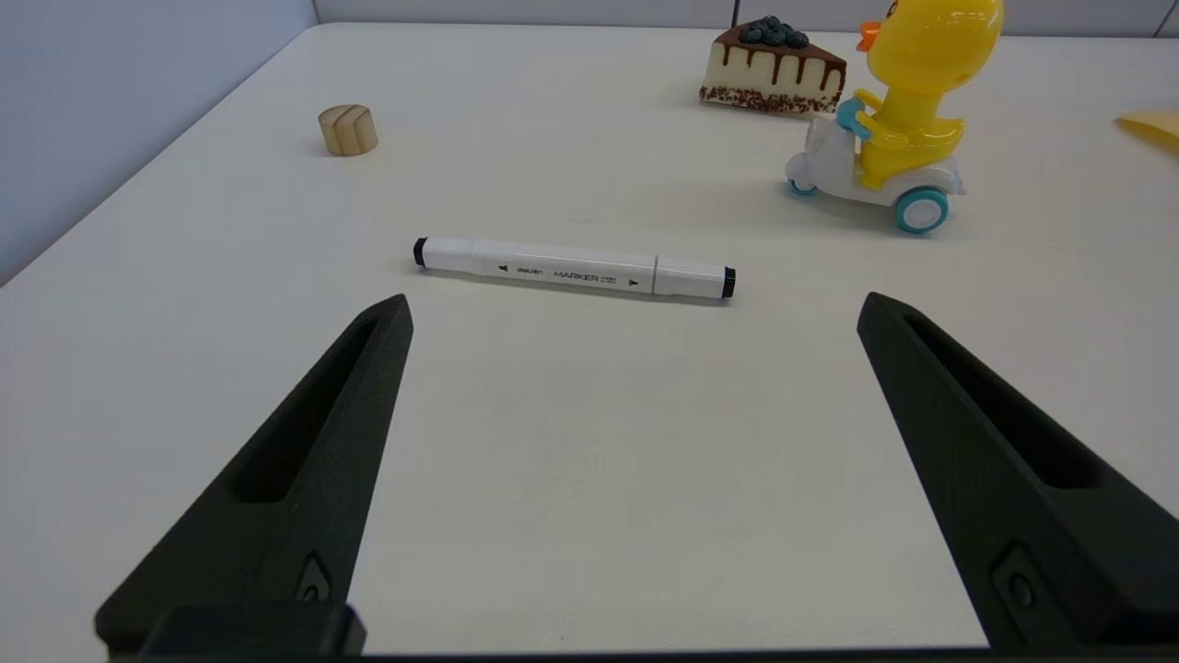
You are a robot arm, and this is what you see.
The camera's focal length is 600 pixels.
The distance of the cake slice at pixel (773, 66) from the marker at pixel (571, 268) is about 24 cm.
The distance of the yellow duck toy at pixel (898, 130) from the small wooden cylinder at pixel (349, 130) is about 32 cm.
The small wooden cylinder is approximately 3 cm in width.
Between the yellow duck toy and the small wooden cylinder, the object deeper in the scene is the small wooden cylinder.
